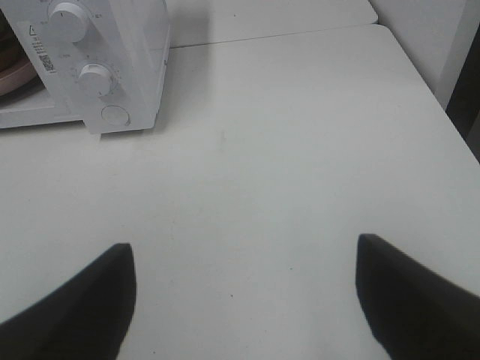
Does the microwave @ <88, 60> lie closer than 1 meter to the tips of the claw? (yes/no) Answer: yes
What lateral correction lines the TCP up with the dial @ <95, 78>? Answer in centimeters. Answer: 16.9 centimeters to the left, roughly.
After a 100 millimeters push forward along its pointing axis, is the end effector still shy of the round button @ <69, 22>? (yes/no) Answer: yes
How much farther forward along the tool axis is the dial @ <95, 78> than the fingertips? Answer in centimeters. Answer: Around 36.6 centimeters forward.
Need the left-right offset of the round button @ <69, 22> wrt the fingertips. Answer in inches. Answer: Approximately 7.0 inches to the left.
